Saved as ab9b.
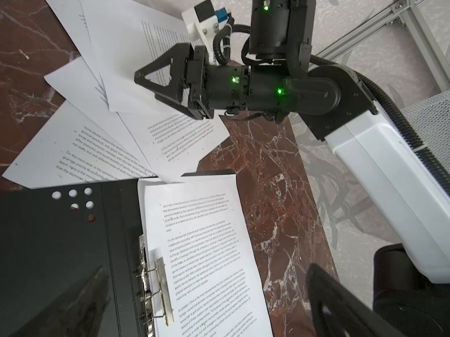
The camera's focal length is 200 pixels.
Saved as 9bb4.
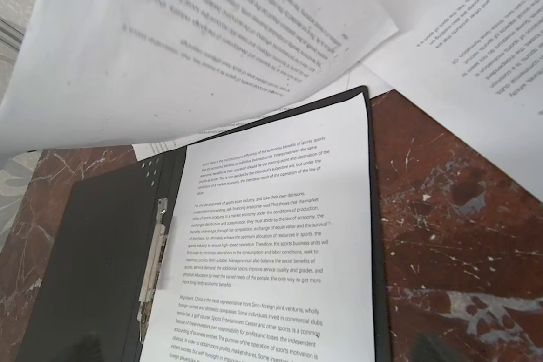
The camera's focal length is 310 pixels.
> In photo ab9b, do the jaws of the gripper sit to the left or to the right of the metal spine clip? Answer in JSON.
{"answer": "right"}
